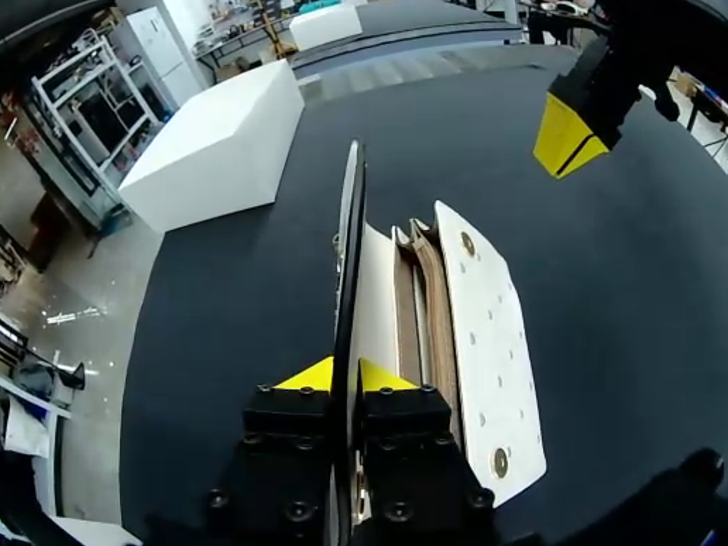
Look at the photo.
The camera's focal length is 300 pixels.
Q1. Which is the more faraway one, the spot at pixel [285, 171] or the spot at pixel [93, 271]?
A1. The spot at pixel [93, 271].

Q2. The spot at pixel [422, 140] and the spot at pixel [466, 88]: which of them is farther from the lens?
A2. The spot at pixel [466, 88].

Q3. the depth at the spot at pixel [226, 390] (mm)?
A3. 320 mm.

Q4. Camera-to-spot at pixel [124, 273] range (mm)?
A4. 1979 mm.

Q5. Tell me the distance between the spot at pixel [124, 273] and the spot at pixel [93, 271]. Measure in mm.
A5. 777 mm.

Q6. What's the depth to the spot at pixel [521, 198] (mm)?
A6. 371 mm.

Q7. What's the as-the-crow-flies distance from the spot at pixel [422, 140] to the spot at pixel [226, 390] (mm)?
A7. 498 mm.

